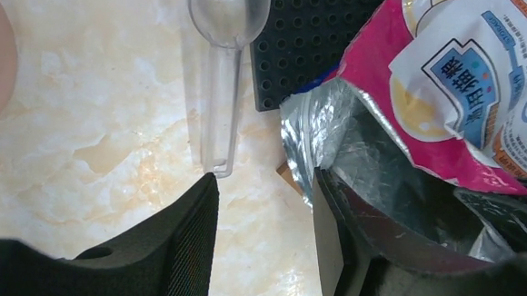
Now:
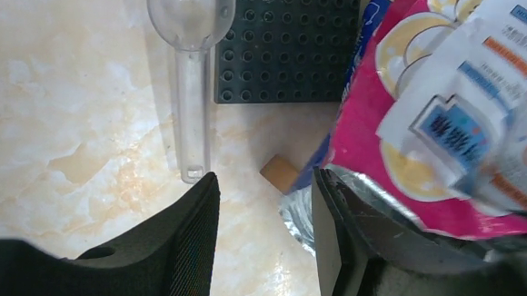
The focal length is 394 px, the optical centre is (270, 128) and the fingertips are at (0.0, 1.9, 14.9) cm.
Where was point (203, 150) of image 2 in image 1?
[229, 145]
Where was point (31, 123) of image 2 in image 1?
[59, 113]
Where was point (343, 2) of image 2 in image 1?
out of view
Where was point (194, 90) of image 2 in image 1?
[226, 86]
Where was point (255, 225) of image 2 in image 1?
[270, 224]
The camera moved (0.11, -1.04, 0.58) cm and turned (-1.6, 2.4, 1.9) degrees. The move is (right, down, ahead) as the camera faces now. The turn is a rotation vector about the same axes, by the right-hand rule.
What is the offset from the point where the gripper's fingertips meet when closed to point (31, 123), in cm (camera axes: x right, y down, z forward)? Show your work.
Same point in image 1: (59, 113)
Lens distortion: small
Without the rotation = (59, 113) rotated by (1.6, -2.4, -1.9) degrees = (36, 109)
Disparity in y = 109 - 123 = -14 px
Pixels from centre = 109 - 128 = -19 px
Depth = (focal length * move down - pixels from centre * move ahead) / disparity = (394 * (-1.04) - (-19) * 0.58) / (-14) = (-409.76 - (-11.02)) / (-14) = -398.74 / (-14) = 28.5 cm
Right of the camera: about -17.5 cm
Down from the camera: about -0.3 cm
From the fingertips = (right, down, depth) - fingertips = (-17.5, -0.3, 28.5) - (0.0, 1.9, 14.9) = (-17.5, -2.2, 13.6) cm
Between the fingers? no
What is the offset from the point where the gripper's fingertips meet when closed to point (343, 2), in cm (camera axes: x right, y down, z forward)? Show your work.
Same point in image 1: out of view, so can't triangulate
Depth by eye: about 34.0 cm
Right of the camera = (x - centre x) * depth / focal length = (343 - 270) * 34.0 / 394 = 6.3 cm
Down from the camera = (y - centre y) * depth / focal length = (2 - 128) * 34.0 / 394 = -10.9 cm
From the fingertips = (right, down, depth) - fingertips = (6.3, -10.9, 34.0) - (0.0, 1.9, 14.9) = (6.3, -12.8, 19.1) cm
Between the fingers? no
